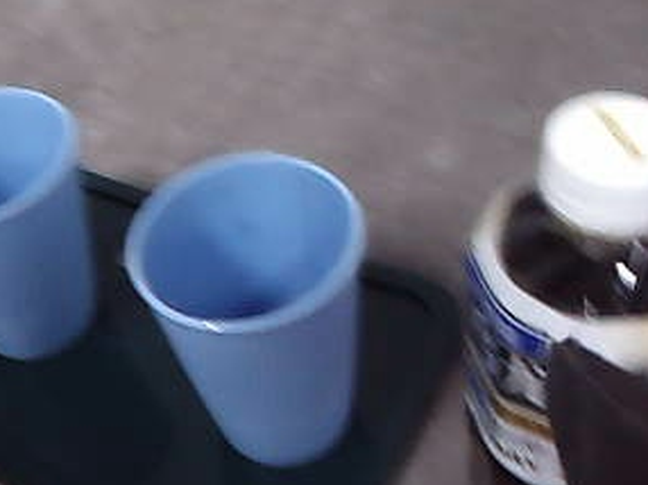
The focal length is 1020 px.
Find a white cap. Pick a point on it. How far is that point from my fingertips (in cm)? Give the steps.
Where the fingertips would meet: at (196, 378), depth ≈ 12.3 cm
White cap: at (615, 171), depth ≈ 24.2 cm
Ahead = object depth - fingertip depth = 24.2 - 12.3 = 11.9 cm
Right of the fingertips ≈ 10.0 cm
Down from the fingertips ≈ -2.1 cm
Distance = sqrt(ahead^2 + right^2 + down^2) = sqrt(11.9^2 + 10.0^2 + (-2.1)^2) = 15.7 cm
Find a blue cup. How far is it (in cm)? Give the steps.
Location: (243, 250)
Opposite edges: (200, 164), (348, 419)
Size in the image = sqrt((348 - 200)^2 + (419 - 164)^2) = 295 px
True size ≈ 11.6 cm
Distance = focal length * true size / size in the image = 1020 * 11.6 / 295 = 40.1 cm
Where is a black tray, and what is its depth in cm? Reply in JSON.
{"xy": [103, 431], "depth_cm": 43.4}
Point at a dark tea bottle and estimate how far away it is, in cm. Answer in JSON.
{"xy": [594, 254], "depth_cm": 25.2}
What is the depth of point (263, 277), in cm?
41.9
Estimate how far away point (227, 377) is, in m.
0.355
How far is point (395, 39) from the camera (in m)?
0.595
